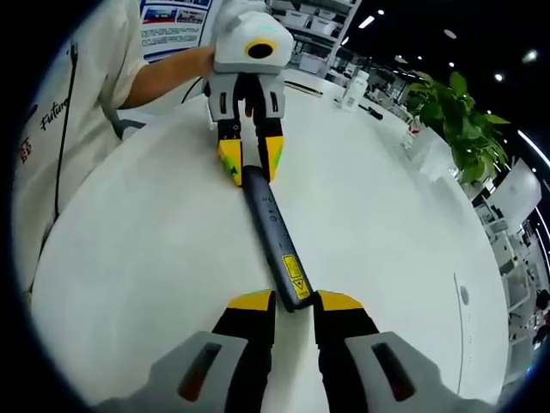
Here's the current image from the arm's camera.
farther from camera: the spot at <396, 144> than the spot at <175, 339>? Answer: Yes
Which one is less deep in the scene, the spot at <204, 109> or the spot at <374, 143>? Answer: The spot at <204, 109>
How far is it from the spot at <374, 143> over to the spot at <411, 150>? Answer: About 6.8 inches
Judge whether the spot at <411, 150> lies more than 43 inches away from the camera. Answer: No
So how far away from us is the spot at <316, 234> in this picture? Answer: About 6.8 inches
What's the z-distance of the spot at <183, 313> from the camera? Answer: About 3.7 inches
